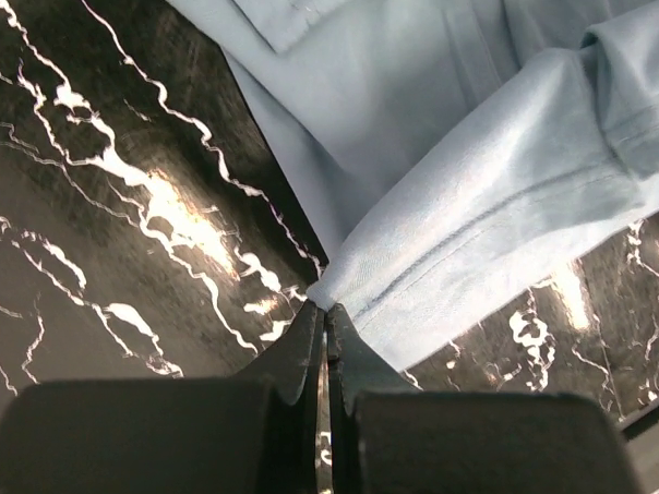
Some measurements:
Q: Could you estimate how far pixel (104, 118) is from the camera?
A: about 7.1 in
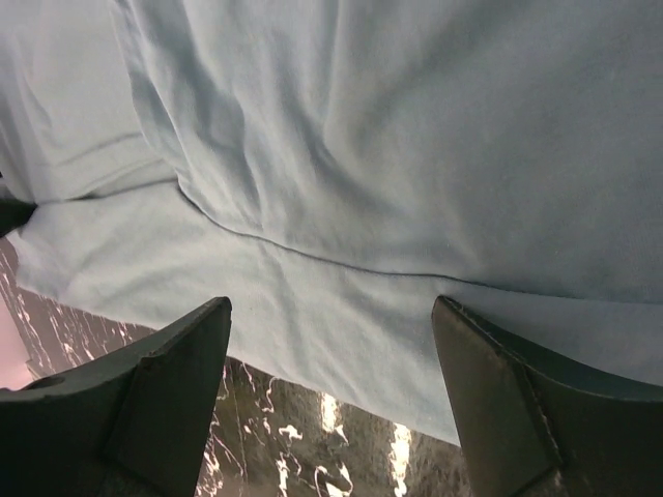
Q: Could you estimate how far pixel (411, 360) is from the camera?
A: about 6.6 in
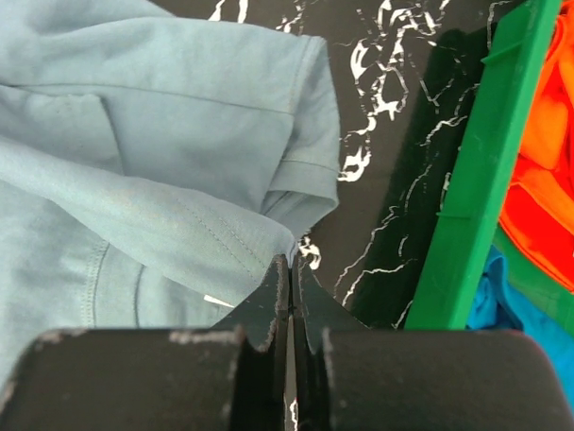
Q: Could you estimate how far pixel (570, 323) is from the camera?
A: about 12.7 in
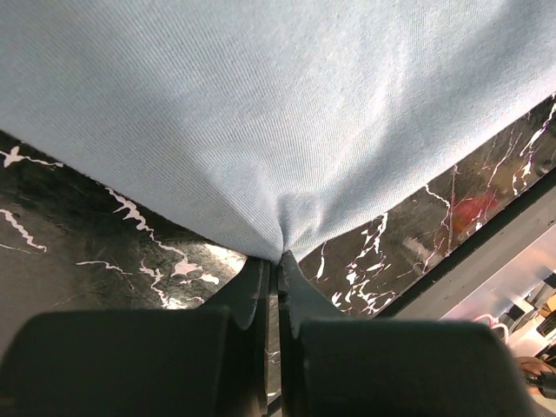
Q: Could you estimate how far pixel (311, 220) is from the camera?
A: about 5.4 in
